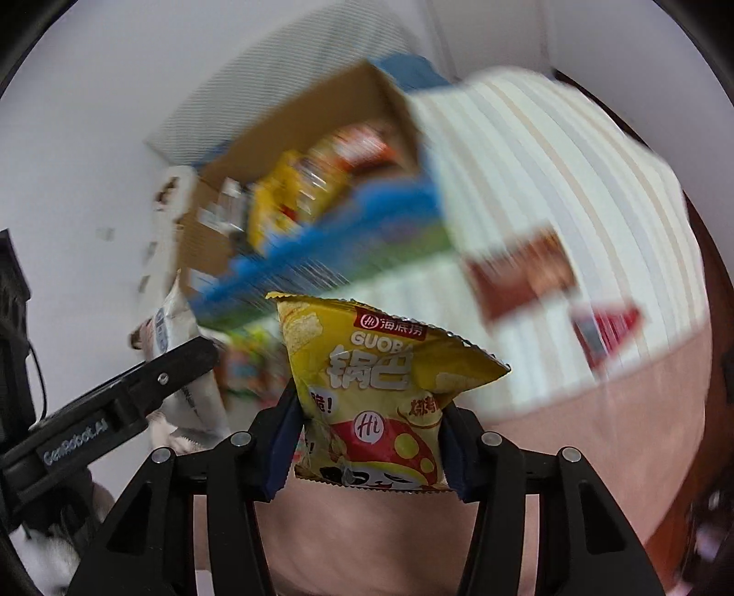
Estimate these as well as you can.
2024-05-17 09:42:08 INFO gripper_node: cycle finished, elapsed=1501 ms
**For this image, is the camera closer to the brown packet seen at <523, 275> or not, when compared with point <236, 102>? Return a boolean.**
True

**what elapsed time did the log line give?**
the log gives an elapsed time of 1501 ms.

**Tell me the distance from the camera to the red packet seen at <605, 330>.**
In this image, the depth of the red packet seen at <605, 330> is roughly 0.161m.

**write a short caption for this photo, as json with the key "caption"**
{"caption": "a black gripper holding up a yellow snack bag near an open cardboard box"}

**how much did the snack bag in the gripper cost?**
can't tell from the photo

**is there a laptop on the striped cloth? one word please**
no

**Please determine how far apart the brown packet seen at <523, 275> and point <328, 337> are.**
The segment joining the brown packet seen at <523, 275> and point <328, 337> has a length of 0.180m.

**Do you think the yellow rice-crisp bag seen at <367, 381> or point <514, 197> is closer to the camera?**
Comparing the yellow rice-crisp bag seen at <367, 381> and point <514, 197>, the smaller distance from the camera belongs to the yellow rice-crisp bag seen at <367, 381>.

